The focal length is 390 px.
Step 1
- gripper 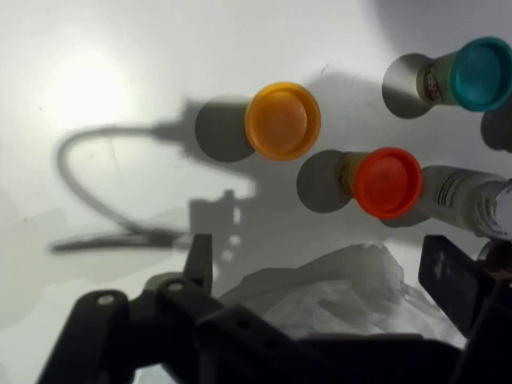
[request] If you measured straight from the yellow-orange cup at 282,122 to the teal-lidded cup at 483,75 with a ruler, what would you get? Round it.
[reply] roughly 6 in
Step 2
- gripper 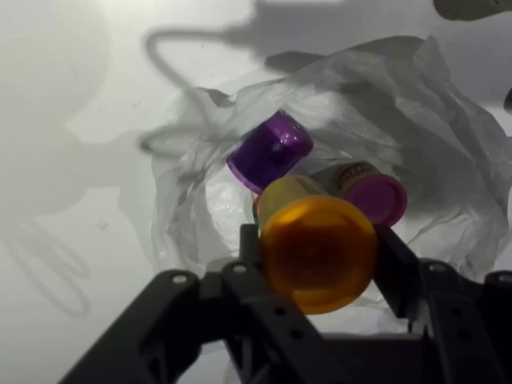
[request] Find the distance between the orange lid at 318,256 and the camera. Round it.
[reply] roughly 6 in
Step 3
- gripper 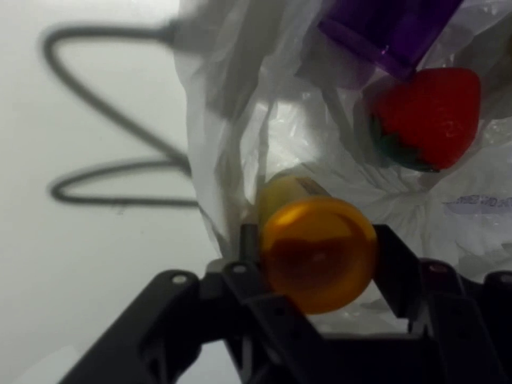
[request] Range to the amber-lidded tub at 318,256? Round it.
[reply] roughly 6 in
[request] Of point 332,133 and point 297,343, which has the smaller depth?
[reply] point 297,343
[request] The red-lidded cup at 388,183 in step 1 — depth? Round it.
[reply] roughly 11 in
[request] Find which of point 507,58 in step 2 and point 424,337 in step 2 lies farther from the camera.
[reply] point 507,58 in step 2
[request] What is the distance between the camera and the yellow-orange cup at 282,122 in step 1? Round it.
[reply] roughly 10 in
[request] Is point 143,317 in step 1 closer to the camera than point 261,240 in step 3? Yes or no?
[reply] yes
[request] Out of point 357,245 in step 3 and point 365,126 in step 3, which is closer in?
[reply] point 357,245 in step 3
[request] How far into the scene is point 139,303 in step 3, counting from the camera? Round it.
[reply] roughly 4 in
